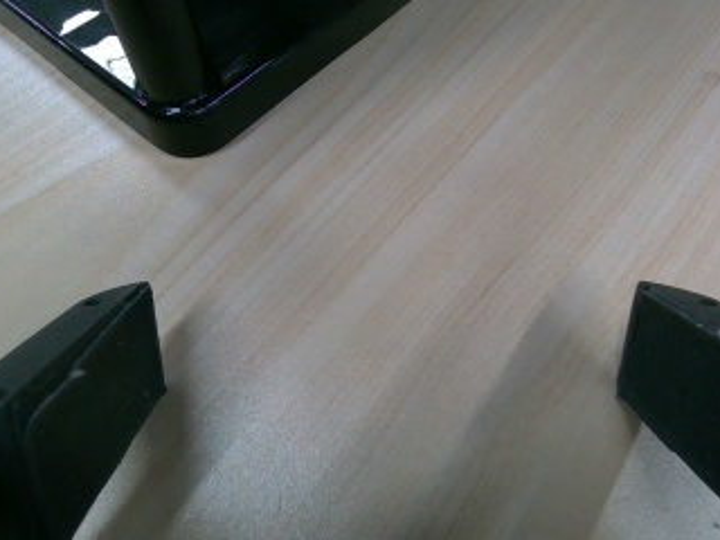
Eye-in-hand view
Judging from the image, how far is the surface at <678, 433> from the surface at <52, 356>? ~9.1 cm
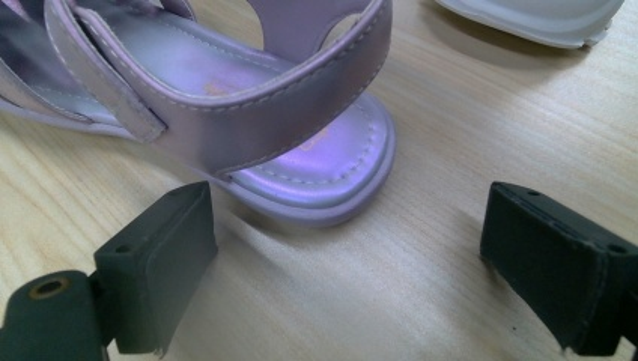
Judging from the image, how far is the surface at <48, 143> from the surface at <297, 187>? ~9.7 cm
